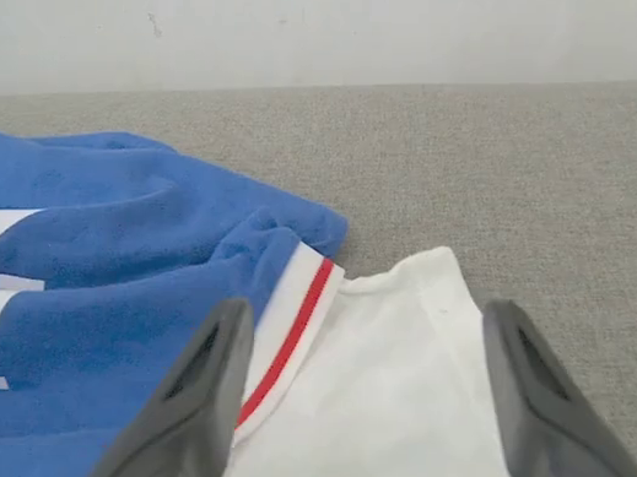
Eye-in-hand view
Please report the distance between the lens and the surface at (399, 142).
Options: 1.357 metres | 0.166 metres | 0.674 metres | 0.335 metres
0.335 metres
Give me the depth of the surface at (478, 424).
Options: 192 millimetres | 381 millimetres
192 millimetres
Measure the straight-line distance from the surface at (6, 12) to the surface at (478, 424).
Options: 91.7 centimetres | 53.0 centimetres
53.0 centimetres
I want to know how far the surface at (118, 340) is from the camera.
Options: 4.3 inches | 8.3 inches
8.3 inches
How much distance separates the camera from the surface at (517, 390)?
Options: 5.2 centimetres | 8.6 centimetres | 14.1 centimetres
8.6 centimetres
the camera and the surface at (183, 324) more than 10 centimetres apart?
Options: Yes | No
Yes
